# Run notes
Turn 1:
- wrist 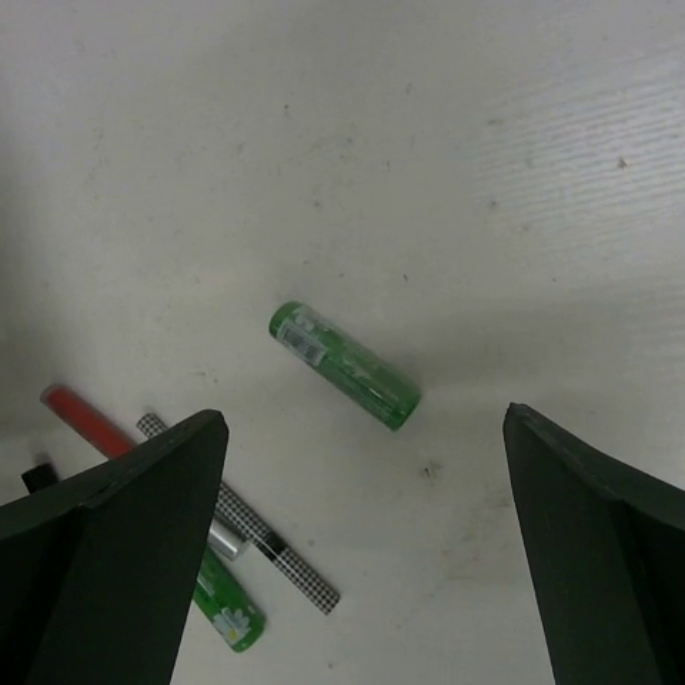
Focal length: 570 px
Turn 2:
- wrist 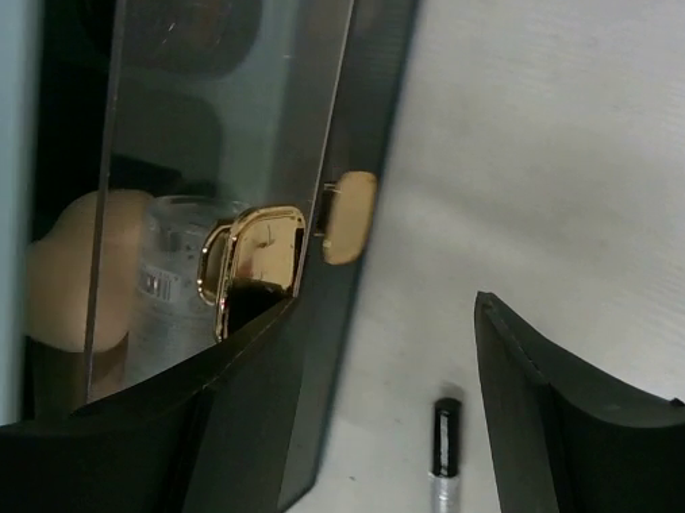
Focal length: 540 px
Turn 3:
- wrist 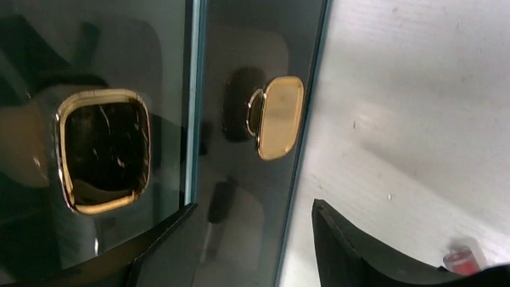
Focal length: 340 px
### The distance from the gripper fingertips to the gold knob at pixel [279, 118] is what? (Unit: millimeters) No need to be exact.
It's 46 mm.

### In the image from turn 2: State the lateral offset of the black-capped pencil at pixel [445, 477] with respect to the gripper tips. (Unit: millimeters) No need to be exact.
I'd say 23 mm to the right.

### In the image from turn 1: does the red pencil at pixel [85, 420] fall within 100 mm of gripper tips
No

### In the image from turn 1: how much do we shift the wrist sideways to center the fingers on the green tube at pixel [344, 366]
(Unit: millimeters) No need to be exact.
10 mm to the left, more or less.

